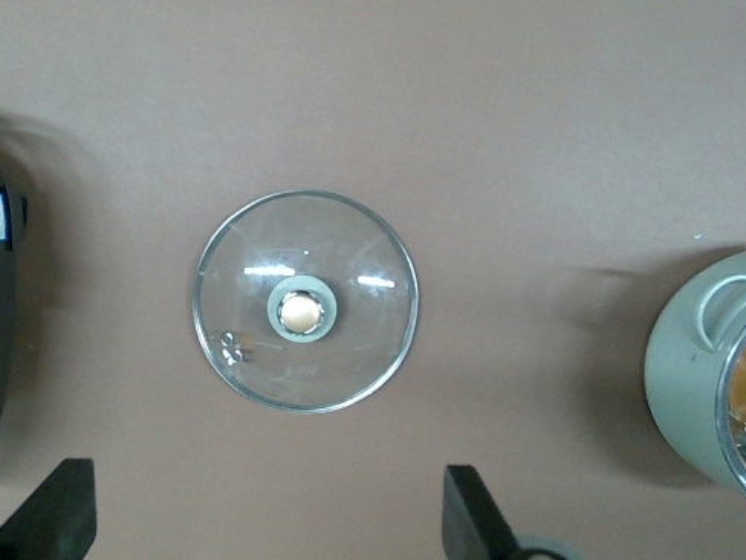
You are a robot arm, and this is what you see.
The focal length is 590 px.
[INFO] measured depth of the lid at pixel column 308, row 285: 58.9 centimeters
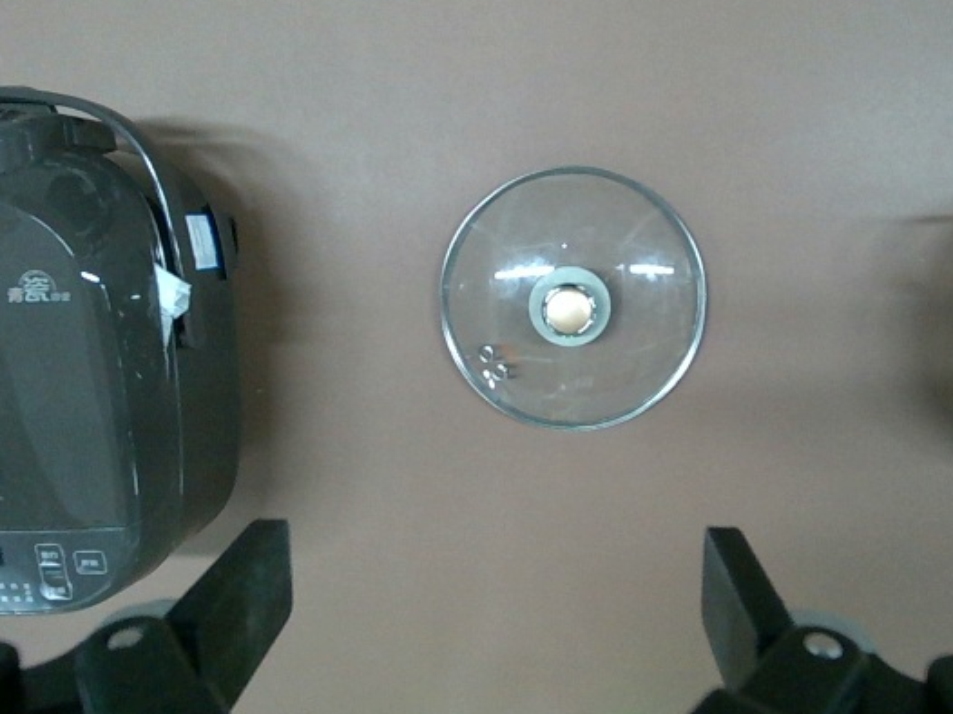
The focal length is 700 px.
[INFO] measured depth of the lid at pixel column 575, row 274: 59.4 centimeters
